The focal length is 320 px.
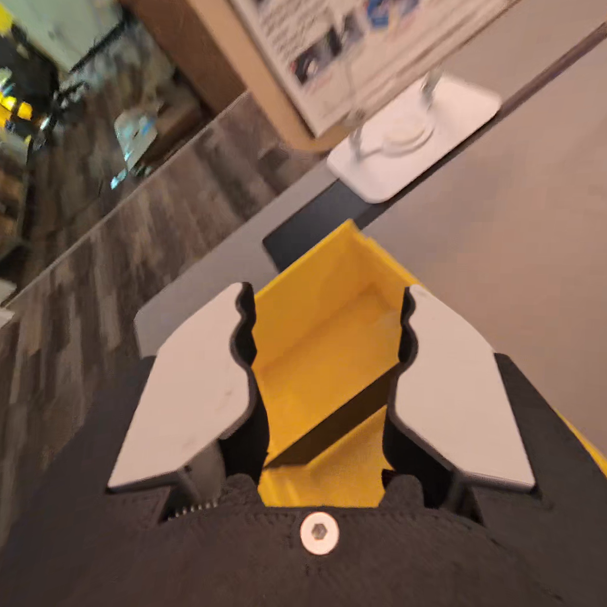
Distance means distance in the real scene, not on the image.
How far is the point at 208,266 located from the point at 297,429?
33.0 cm

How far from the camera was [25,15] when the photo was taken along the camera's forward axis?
5071 millimetres

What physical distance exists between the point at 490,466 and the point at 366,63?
1.246 ft

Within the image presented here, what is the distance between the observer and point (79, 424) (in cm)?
173.9

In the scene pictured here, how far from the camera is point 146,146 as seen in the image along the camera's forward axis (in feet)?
8.443

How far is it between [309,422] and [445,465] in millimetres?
321

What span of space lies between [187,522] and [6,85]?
5.822 m

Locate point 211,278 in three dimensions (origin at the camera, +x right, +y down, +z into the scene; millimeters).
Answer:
(-150, -40, 556)

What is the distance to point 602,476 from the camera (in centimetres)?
5.6

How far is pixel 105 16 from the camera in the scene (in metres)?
5.336

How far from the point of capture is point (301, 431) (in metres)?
0.363

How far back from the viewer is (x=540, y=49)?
0.440 m

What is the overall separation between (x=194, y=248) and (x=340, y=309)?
1.676 meters

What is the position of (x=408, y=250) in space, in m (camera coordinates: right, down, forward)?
(0.134, -0.066, 0.401)

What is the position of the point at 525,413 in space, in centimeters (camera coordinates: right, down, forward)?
(5.0, 2.5, 6.9)

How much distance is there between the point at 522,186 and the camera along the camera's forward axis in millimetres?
364

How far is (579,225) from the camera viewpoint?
1.036 ft

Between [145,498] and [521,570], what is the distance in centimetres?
6.1
